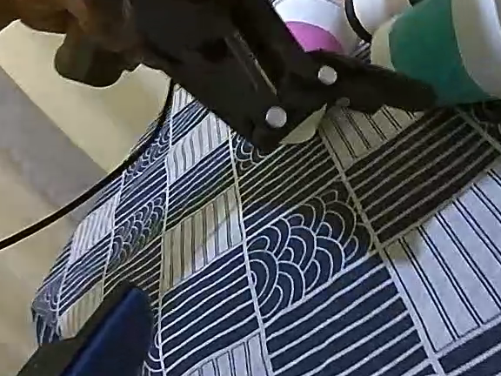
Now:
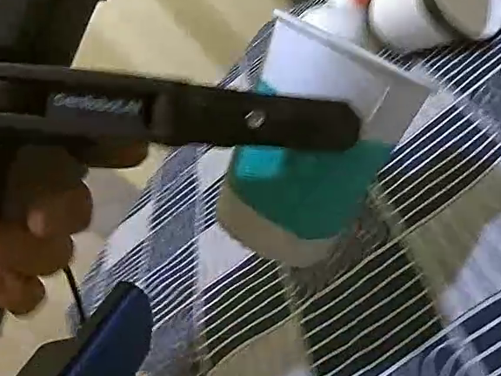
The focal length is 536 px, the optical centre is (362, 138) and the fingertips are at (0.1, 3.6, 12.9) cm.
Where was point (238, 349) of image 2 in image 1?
[202, 363]
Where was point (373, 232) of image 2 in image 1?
[349, 241]
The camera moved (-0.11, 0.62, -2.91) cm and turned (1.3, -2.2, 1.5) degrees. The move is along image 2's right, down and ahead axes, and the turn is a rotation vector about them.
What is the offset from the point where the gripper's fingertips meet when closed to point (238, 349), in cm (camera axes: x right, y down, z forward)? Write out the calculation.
In image 1: (202, 363)
Lens distortion: too large to triangulate
Estimated depth ≈ 29.2 cm
Right of the camera ≈ -7.3 cm
Down from the camera ≈ 12.4 cm
From the fingertips = (right, down, depth) − fingertips = (-7.3, 12.4, 29.2) − (0.1, 3.6, 12.9) = (-7.4, 8.8, 16.3) cm
Would the fingertips close on that exact spot? no
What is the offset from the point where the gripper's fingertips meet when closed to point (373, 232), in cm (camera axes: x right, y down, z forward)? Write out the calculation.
In image 1: (349, 241)
Lens distortion: small
Corrected for the turn = (349, 241) rotated by (-1.3, 2.2, -1.5) degrees = (372, 254)
Disparity in y = 254 − 232 = 22 px
Pixels from centre = 254 − 138 = 116 px
Depth = (focal length × move down − pixels from centre × move ahead) / disparity = (536 × 0.62 − 116 × (-2.91)) / 22 = (332.32 − (-337.56)) / 22 = 669.88 / 22 = 30.4 cm
Right of the camera = (x − centre x) × depth / focal length = (373 − 362) × 30.4 / 536 = 0.6 cm
Down from the camera = (y − centre y) × depth / focal length = (232 − 138) × 30.4 / 536 = 5.3 cm
From the fingertips = (right, down, depth) − fingertips = (0.6, 5.3, 30.4) − (0.1, 3.6, 12.9) = (0.5, 1.7, 17.5) cm
Would the fingertips close on that exact spot? no
